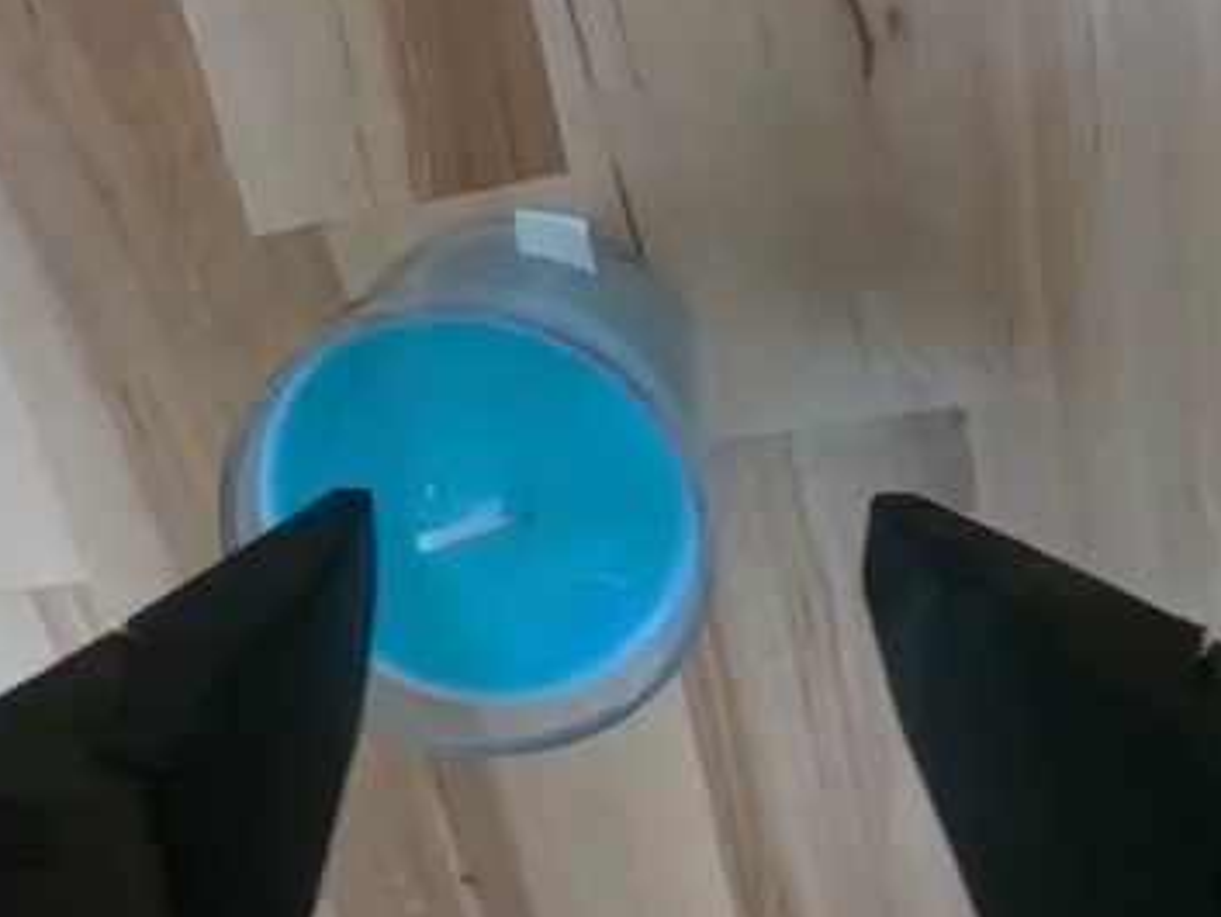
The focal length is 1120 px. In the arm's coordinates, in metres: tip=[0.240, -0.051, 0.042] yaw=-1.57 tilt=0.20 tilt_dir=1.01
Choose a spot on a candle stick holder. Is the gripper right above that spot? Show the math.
Candle stick holder: at (489, 396)
Where the gripper would land: (634, 535)
Offset right in the picture ≈ -0.015 m
Offset up in the picture ≈ 0.015 m
Picture right, in the arm's axes = (cos(yaw), sin(yaw)) = (cos(-1.57), sin(-1.57)) = (0.001, -1.000)
Picture up, in the arm's axes = (-sin(yaw), cos(yaw)) = (1.000, 0.001)
Move = offset right × picture right + offset up × picture up = -0.015 × (0.001, -1.000) + 0.015 × (1.000, 0.001) = (0.015, 0.015) m
Target = tip + move = (0.240, -0.051) + (0.015, 0.015) = (0.255, -0.036) m
Length of the move = √(0.015² + 0.015²) = 0.021 m
Lined up (within 0.02 m)? 0.021 ≥ 0.02, so no
